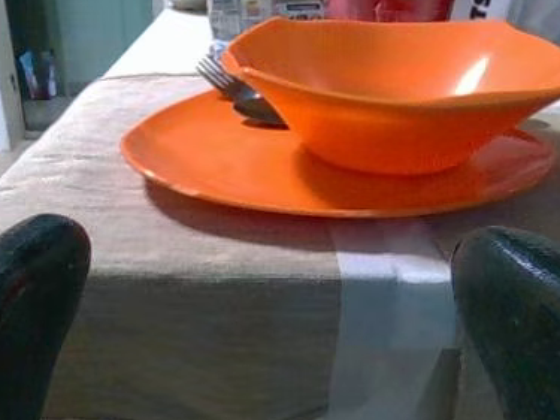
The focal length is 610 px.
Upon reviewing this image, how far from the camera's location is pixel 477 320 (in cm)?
9.8

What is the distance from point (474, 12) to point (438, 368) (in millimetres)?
339

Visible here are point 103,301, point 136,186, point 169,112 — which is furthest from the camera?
point 169,112

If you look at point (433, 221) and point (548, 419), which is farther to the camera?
point (433, 221)

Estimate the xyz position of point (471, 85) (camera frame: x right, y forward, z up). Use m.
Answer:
(0.113, 0.373, 0.074)

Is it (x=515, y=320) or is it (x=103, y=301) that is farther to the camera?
(x=103, y=301)

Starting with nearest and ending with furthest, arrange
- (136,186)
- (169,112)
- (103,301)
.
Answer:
(103,301) < (136,186) < (169,112)

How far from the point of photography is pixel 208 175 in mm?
305

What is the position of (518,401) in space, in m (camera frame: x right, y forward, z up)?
(0.033, 0.087, -0.026)

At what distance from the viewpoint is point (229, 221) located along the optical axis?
278mm

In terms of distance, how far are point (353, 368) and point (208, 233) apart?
3.40 inches

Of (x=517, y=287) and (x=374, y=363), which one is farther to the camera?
(x=374, y=363)

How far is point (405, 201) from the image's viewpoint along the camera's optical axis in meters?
0.287

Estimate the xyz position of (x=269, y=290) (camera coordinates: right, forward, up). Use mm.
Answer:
(-5, 244, -32)

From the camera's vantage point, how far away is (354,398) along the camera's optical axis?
0.934 feet

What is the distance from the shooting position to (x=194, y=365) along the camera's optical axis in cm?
26.0

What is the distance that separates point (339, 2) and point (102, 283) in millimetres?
377

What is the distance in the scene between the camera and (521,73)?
1.152 feet

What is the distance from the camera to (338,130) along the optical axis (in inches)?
11.17

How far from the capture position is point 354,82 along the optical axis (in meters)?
0.396

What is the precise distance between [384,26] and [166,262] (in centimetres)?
24.7

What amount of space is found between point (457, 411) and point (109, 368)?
0.155 metres

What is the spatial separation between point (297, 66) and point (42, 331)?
0.330 metres
